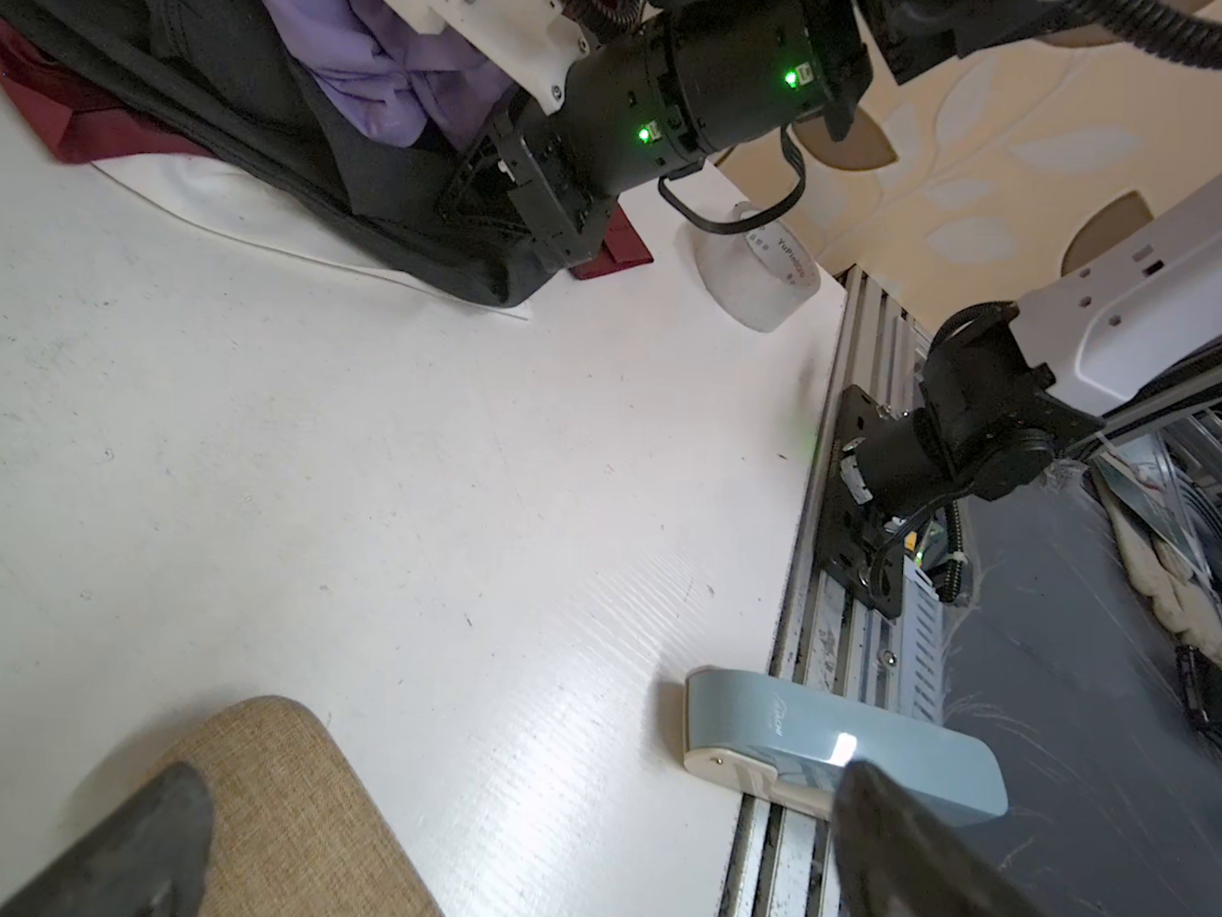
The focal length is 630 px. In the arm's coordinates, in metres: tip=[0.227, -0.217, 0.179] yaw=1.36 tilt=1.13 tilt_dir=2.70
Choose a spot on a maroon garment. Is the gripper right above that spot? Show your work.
Maroon garment: at (81, 121)
Where the gripper would land: (332, 862)
Offset right in the picture ≈ -0.165 m
Offset up in the picture ≈ 0.284 m
Picture right, in the arm's axes = (cos(yaw), sin(yaw)) = (cos(1.36), sin(1.36)) = (0.209, 0.978)
Picture up, in the arm's axes = (-sin(yaw), cos(yaw)) = (-0.978, 0.209)
Move = offset right × picture right + offset up × picture up = -0.165 × (0.209, 0.978) + 0.284 × (-0.978, 0.209) = (-0.312, -0.102) m
New position = tip + move = (0.227, -0.217) + (-0.312, -0.102) = (-0.085, -0.319) m
Length of the move = √((-0.312)² + (-0.102)²) = 0.328 m
Lined up (within 0.02 m)? 0.328 ≥ 0.02, so no
